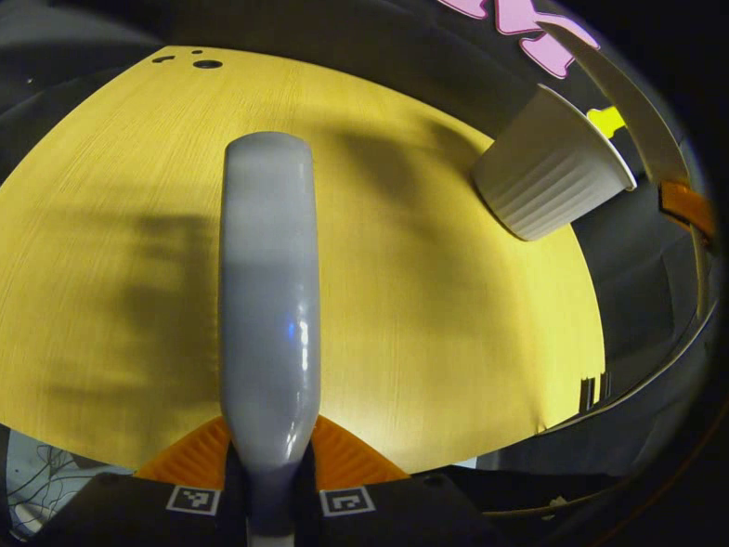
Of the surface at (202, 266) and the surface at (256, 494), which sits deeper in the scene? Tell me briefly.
The surface at (202, 266) is deeper.
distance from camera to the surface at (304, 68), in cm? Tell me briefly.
I'd say 45.0cm.
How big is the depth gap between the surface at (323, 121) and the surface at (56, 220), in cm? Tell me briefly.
Approximately 22.2cm.
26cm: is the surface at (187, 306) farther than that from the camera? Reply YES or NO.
NO
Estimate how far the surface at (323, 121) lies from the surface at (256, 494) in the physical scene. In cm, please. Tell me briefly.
Straight line: 44.4cm.
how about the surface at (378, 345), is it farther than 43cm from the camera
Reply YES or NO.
NO
